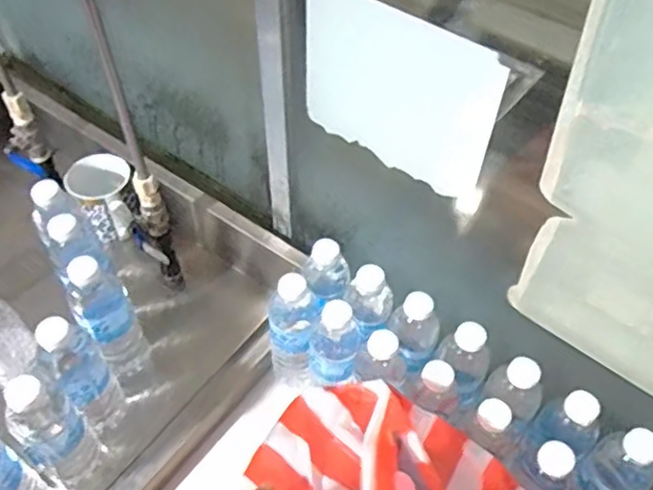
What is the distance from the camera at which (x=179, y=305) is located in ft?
2.935

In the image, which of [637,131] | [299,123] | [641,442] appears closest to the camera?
[637,131]

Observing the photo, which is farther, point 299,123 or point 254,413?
point 254,413

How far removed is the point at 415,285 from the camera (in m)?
0.731

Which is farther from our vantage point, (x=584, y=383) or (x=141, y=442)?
(x=141, y=442)

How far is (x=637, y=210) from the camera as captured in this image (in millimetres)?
496

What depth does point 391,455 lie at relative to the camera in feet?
1.675

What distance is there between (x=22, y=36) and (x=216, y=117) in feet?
1.611

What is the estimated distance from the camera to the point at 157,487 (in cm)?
74.2

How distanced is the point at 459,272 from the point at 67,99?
0.838m

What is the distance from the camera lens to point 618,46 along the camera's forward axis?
425mm

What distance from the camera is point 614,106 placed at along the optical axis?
454 mm

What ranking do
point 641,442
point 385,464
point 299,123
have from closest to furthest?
point 385,464 < point 641,442 < point 299,123

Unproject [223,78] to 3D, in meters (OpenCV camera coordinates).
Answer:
(-0.130, -0.209, 0.805)

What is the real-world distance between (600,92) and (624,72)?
0.023 meters

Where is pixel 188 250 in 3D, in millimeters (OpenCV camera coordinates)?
(-198, 8, 921)

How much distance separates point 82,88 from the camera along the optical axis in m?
1.113

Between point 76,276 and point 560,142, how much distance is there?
1.588 feet

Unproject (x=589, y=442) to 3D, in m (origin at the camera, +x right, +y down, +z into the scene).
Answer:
(0.266, 0.201, 0.641)

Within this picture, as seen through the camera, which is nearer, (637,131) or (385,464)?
(637,131)

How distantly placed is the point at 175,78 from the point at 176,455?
48.7cm

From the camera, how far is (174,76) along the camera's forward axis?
2.838 feet

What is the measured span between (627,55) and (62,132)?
87.1cm
